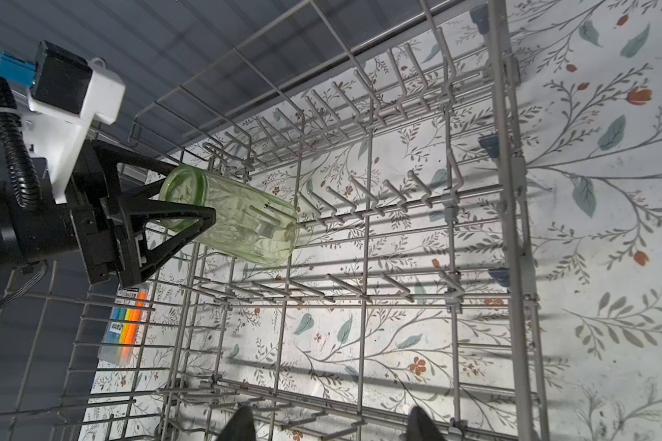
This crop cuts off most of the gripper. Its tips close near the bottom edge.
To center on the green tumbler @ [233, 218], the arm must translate left.
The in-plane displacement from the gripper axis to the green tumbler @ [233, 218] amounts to 3.6in to the left and 1.8in down.
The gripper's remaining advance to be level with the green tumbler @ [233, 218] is 9.3in.
